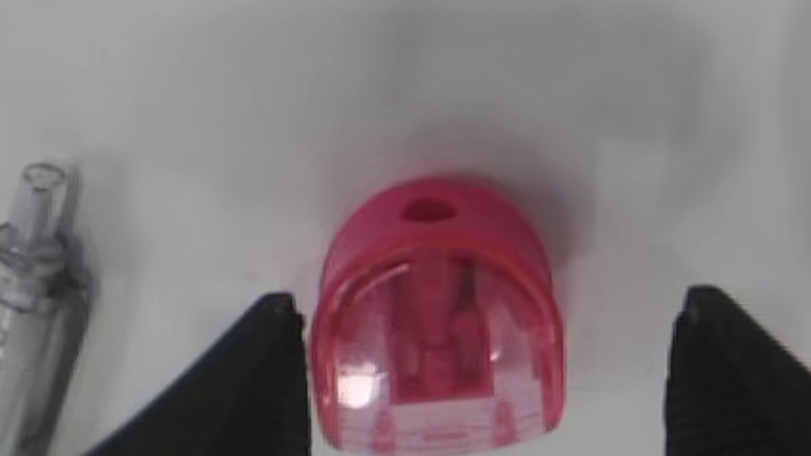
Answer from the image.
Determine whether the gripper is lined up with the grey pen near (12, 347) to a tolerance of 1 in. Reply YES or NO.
NO

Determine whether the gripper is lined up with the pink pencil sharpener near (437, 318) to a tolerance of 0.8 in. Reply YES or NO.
YES

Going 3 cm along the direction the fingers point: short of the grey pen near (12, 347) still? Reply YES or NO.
NO

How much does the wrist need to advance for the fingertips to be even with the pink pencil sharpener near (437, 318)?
Roughly 0.4 in ahead of the tips.

